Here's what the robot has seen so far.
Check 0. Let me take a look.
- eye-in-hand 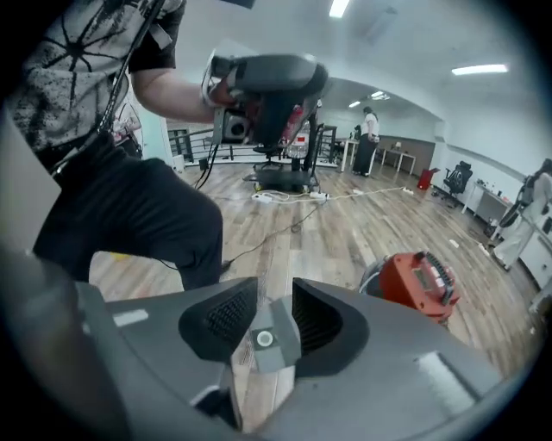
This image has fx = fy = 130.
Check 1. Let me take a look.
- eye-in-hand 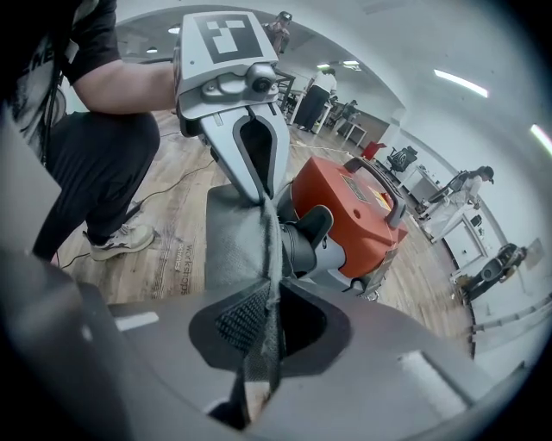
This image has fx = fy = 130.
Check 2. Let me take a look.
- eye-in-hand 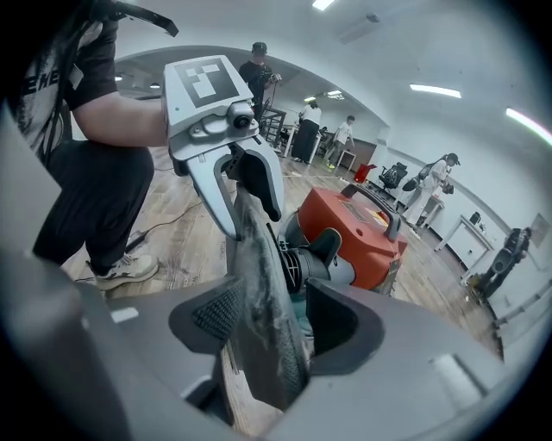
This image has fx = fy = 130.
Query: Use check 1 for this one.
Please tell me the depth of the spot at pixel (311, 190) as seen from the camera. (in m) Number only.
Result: 0.18
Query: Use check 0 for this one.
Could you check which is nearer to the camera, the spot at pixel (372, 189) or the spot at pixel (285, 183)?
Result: spot at pixel (285, 183)
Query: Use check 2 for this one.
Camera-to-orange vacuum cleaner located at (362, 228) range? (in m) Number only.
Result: 0.17
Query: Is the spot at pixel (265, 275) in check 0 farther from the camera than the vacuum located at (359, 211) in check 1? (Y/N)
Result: Y
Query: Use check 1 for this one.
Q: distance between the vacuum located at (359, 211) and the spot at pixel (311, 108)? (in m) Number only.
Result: 3.08
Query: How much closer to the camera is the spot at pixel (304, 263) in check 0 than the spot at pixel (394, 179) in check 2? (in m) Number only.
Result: 2.04
